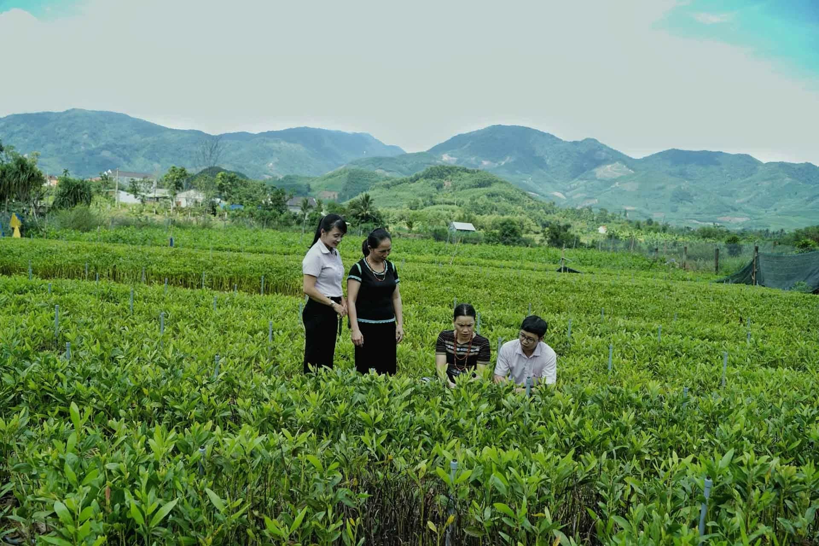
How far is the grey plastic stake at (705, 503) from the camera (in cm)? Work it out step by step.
Edges: (708, 477), (701, 536)
Physical size ≈ 25.4 cm
Size in the image = sqrt((708 - 701)^2 + (536 - 477)^2) = 59 px
Focal length ≈ 570 px
Depth = focal length * physical size / size in the image = 570 * 25.4 / 59 = 245.4 cm
